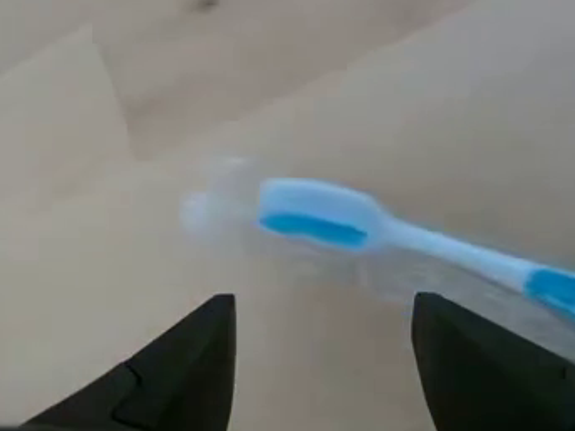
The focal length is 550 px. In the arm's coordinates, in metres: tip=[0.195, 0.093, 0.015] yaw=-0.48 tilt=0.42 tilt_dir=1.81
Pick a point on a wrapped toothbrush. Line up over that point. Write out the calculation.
Wrapped toothbrush: at (451, 260)
Going straight down, the gripper lands at: (344, 286)
Offset right in the image ≈ 0.026 m
Offset up in the image ≈ 0.008 m
Image right, in the arm's axes = (cos(yaw), sin(yaw)) = (cos(-0.48), sin(-0.48)) = (0.887, -0.462)
Image up, in the arm's axes = (-sin(yaw), cos(yaw)) = (0.462, 0.887)
Move = offset right × image right + offset up × image up = 0.026 × (0.887, -0.462) + 0.008 × (0.462, 0.887) = (0.027, -0.005) m
New position = tip + move = (0.195, 0.093) + (0.027, -0.005) = (0.222, 0.088) m
Length of the move = √(0.027² + (-0.005)²) = 0.027 m
Lined up already (within 0.02 m)? 0.027 ≥ 0.02, so no
